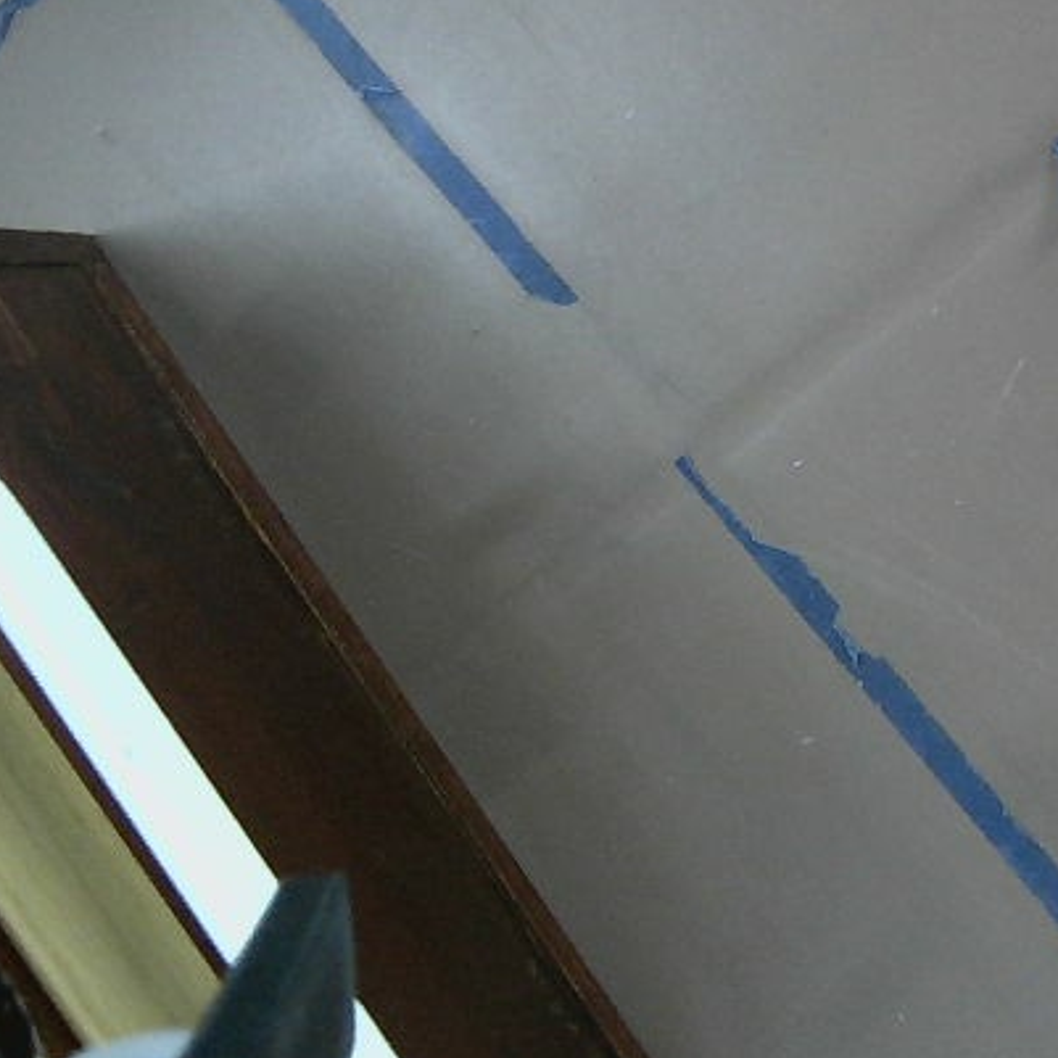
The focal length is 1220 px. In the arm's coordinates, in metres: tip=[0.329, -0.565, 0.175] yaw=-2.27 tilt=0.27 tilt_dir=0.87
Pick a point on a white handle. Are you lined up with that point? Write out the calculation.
White handle: pixel (204, 850)
Going straight down, the gripper lands at: (842, 611)
Offset right in the picture ≈ -0.090 m
Offset up in the picture ≈ -0.009 m
Picture right, in the arm's axes = (cos(yaw), sin(yaw)) = (cos(-2.27), sin(-2.27)) = (-0.644, -0.765)
Picture up, in the arm's axes = (-sin(yaw), cos(yaw)) = (0.765, -0.644)
Move = offset right × picture right + offset up × picture up = -0.090 × (-0.644, -0.765) + (-0.009) × (0.765, -0.644) = (0.051, 0.075) m
Target = tip + move = (0.329, -0.565) + (0.051, 0.075) = (0.380, -0.490) m
Distance to move = √(0.051² + 0.075²) = 0.091 m
Lined up (within 0.02 m)? 0.091 ≥ 0.02, so no
